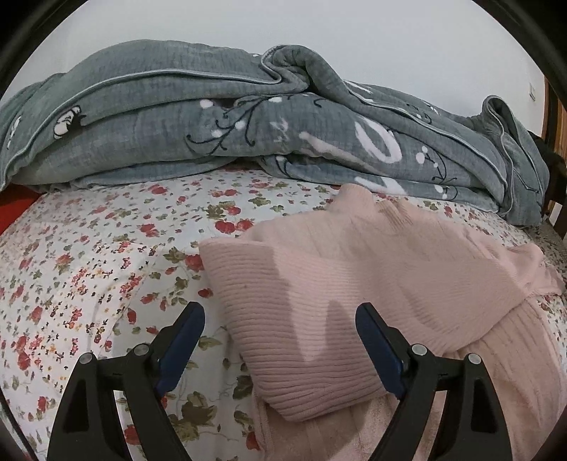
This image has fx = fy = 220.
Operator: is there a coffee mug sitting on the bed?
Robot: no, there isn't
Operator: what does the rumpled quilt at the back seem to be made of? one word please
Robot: fabric
Operator: Quick one: depth of the pink ribbed knit garment at (354,291)?
Robot: approx. 14.9 centimetres
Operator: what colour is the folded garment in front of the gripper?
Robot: light pink
Operator: Can you tell how far the rumpled grey-green quilt at (213,117) is from the camera?
Robot: approx. 26.0 centimetres
